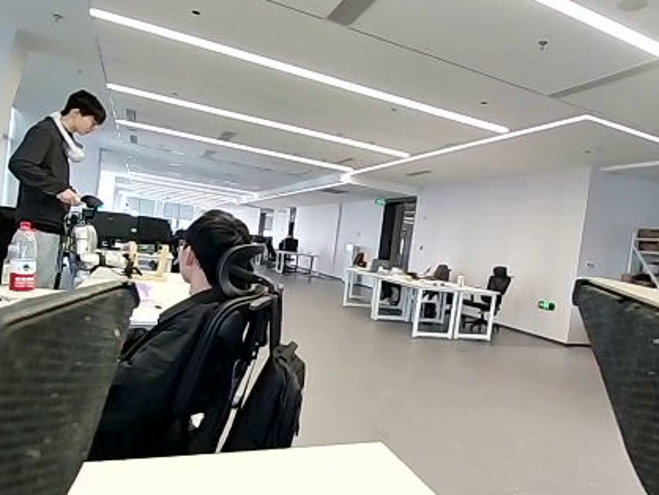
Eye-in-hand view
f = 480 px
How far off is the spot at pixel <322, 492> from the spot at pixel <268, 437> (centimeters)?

27.5 cm.

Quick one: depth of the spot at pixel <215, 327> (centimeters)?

97.9 cm.

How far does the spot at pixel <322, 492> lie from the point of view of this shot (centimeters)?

71.9 cm.

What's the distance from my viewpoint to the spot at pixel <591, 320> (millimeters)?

89 mm.

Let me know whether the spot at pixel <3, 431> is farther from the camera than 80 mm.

Nope.

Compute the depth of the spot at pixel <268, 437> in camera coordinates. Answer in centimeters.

96.9 cm.

